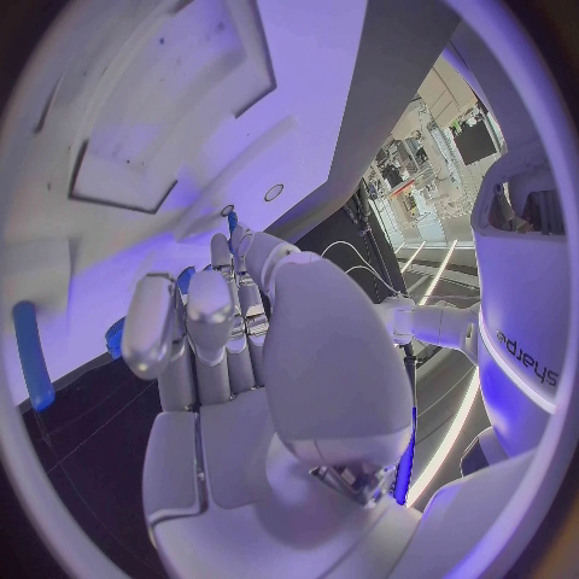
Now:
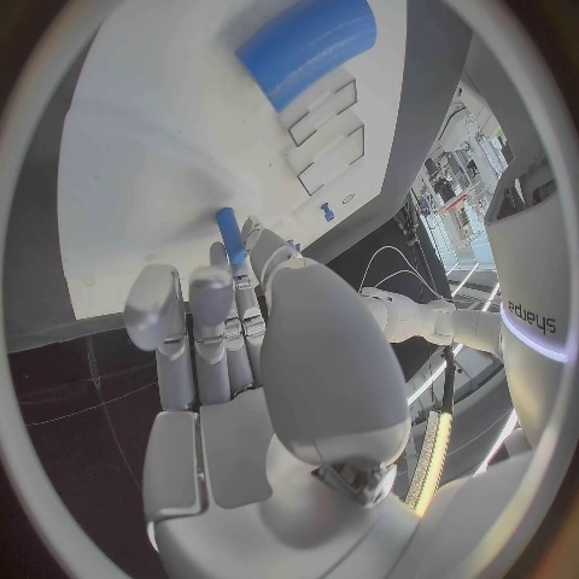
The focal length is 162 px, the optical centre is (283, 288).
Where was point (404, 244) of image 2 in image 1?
[356, 235]
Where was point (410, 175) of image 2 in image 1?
[367, 157]
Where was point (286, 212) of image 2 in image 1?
[154, 240]
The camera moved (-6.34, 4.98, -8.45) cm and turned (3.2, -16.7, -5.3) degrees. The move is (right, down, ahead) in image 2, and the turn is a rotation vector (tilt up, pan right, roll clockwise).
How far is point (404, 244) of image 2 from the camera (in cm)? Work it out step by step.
Match in image 1: (356, 235)
Lens distortion: too large to triangulate
Depth ~ 62.0 cm
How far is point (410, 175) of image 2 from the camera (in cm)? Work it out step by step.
Match in image 1: (367, 157)
Lens distortion: too large to triangulate
Depth ~ 28.1 cm
